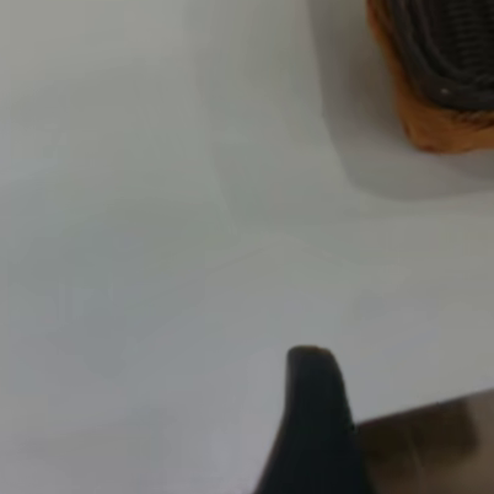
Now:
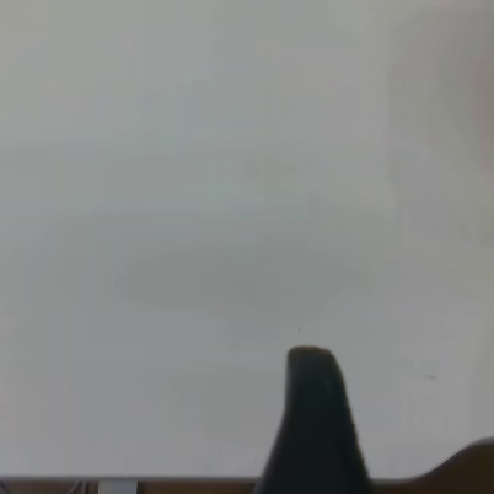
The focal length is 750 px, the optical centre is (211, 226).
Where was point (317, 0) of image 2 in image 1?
out of view
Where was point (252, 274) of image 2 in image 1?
[92, 311]
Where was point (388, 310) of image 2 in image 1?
[240, 316]
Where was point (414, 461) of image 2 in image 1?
hidden
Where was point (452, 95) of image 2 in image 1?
[263, 68]
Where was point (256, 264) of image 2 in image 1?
[94, 299]
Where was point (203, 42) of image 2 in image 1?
out of view
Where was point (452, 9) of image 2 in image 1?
out of view
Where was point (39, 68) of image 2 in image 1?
out of view
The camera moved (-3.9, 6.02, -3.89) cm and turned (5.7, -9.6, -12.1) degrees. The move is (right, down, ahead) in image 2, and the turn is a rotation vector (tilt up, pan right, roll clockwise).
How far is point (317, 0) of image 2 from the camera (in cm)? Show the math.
Match in image 1: out of view, so can't triangulate
Depth by eye ≈ 62.7 cm
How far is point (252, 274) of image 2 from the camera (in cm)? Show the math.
Match in image 1: (92, 311)
Lens distortion: small
Without the rotation = (92, 311) rotated by (-5.7, 9.6, 12.1) degrees = (194, 372)
Shift in y = 372 − 274 = 98 px
Pixels from centre = 372 − 226 = 146 px
Depth = (focal length × move down − pixels from centre × move ahead) / shift = (750 × 6.02 − 146 × (-3.89)) / 98 = (4515 − (-567.94)) / 98 = 5082.94 / 98 = 51.9 cm
